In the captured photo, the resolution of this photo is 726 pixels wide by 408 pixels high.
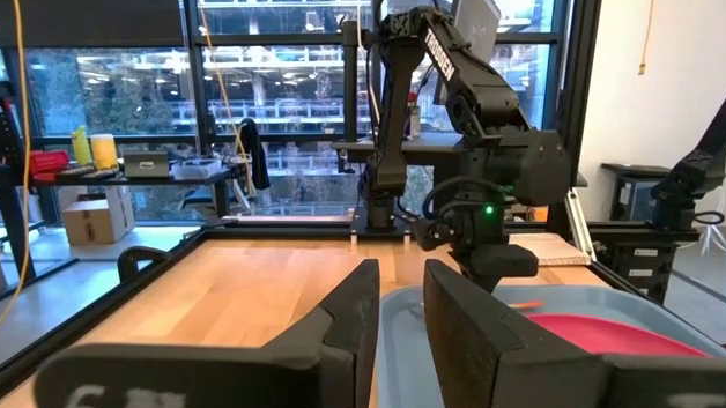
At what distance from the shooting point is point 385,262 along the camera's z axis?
68.9cm

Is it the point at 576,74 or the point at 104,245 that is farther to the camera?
the point at 104,245

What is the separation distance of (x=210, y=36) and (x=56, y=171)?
164.8cm

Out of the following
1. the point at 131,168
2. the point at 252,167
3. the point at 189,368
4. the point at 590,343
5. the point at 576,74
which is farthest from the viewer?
the point at 252,167

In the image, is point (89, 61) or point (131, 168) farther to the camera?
point (89, 61)

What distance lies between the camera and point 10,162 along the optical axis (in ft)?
6.57

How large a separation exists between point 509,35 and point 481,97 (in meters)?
3.23

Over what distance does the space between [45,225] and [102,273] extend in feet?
4.25

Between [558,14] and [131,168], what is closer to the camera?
[131,168]

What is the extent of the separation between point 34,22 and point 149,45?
0.91m

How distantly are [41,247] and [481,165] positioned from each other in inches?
164.88

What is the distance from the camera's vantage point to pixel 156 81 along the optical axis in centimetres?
323.9

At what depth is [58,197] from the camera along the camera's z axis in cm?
347.8

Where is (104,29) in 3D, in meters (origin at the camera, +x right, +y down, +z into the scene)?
(-2.065, -1.395, 2.991)

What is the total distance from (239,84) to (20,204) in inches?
68.78

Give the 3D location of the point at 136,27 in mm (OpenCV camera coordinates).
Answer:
(-1800, -1409, 2982)

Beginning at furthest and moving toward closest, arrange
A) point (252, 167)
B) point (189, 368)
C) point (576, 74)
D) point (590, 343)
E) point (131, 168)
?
point (252, 167)
point (131, 168)
point (576, 74)
point (590, 343)
point (189, 368)

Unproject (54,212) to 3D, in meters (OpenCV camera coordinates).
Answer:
(-2.934, 0.078, 3.541)

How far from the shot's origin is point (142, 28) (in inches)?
117.45

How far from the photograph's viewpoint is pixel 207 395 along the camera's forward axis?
1.43 inches

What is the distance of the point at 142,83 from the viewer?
324.5 cm

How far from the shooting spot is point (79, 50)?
3.16 metres

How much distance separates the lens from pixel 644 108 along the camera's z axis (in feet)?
9.30
